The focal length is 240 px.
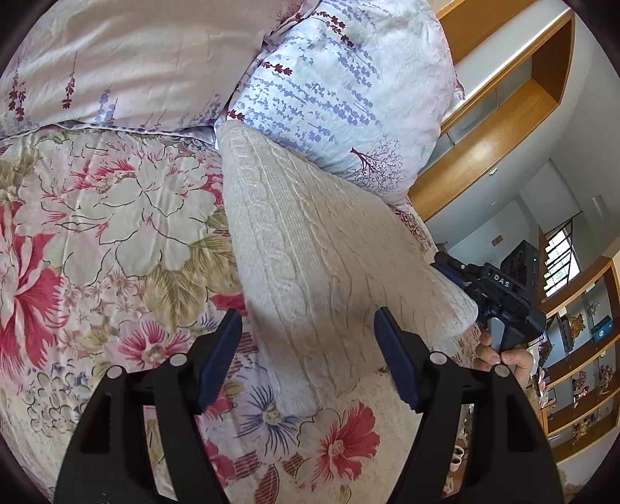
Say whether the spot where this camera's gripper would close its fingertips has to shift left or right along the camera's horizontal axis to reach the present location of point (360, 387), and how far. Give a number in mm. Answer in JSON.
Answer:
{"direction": "right", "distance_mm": 42}

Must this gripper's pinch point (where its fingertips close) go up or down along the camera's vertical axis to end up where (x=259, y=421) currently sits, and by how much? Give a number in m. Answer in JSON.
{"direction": "down", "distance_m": 0.060}

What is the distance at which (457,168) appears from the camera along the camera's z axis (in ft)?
4.29

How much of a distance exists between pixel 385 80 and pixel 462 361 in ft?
1.47

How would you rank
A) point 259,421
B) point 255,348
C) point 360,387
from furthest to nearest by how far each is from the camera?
point 360,387, point 255,348, point 259,421

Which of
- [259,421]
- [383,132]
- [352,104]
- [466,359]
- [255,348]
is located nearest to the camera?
[259,421]

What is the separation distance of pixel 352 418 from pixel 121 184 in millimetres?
245

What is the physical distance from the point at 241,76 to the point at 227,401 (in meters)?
0.28

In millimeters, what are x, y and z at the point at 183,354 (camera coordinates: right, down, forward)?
(-46, 37, 73)

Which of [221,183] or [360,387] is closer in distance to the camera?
[360,387]

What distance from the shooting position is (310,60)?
188mm

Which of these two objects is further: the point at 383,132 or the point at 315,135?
the point at 383,132

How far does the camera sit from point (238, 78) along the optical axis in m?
0.19

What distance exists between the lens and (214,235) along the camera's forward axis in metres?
0.17

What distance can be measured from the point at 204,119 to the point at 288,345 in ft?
0.73

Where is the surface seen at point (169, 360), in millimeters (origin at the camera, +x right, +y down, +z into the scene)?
(-50, 39, 69)

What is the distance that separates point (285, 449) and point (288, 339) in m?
0.07

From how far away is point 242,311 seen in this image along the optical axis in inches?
5.75

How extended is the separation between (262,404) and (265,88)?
0.27 m

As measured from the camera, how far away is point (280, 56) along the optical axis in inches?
7.14

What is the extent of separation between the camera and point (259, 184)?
0.526 feet

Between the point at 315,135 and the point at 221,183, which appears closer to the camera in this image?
the point at 221,183

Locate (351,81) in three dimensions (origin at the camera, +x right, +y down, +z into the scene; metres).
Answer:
(0.050, -0.199, 0.221)

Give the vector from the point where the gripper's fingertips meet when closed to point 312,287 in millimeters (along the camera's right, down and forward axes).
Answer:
(2, -16, 5)

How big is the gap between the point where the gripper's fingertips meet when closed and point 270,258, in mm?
39

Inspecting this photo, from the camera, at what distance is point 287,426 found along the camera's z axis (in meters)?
0.12

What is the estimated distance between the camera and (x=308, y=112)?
225 mm
